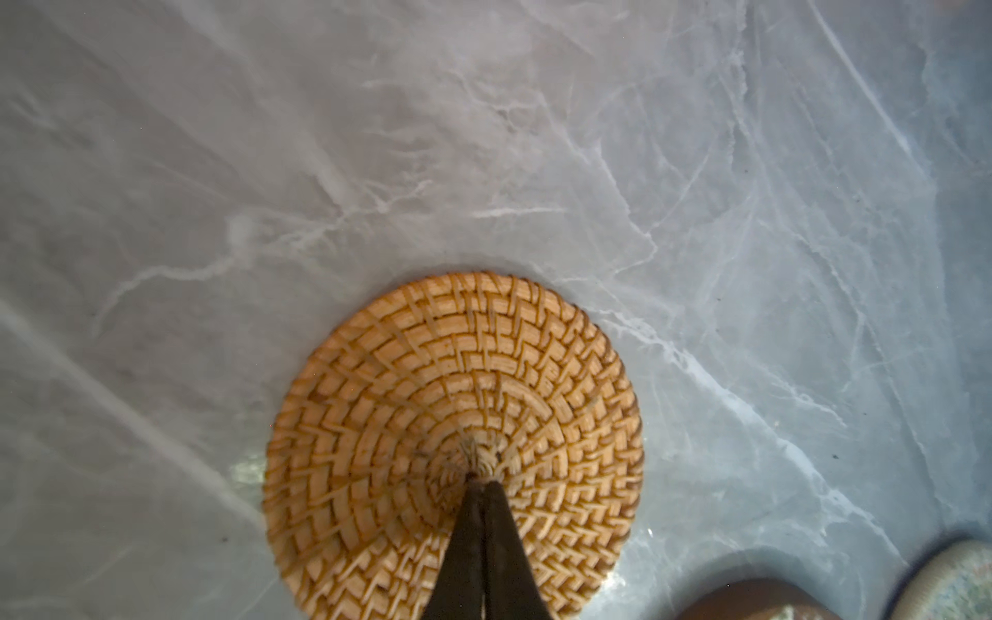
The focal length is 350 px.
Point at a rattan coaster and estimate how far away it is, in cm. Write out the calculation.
Pixel: (470, 377)
Opposite edges: (268, 449), (640, 442)
Size in the image = sqrt((640 - 268)^2 + (449 - 442)^2) = 372 px
Actual size: about 10.7 cm
Distance = focal length * actual size / size in the image = 350 * 10.7 / 372 = 10.1 cm
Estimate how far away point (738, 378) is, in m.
0.12
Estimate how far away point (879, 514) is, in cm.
14.3
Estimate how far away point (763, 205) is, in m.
0.12
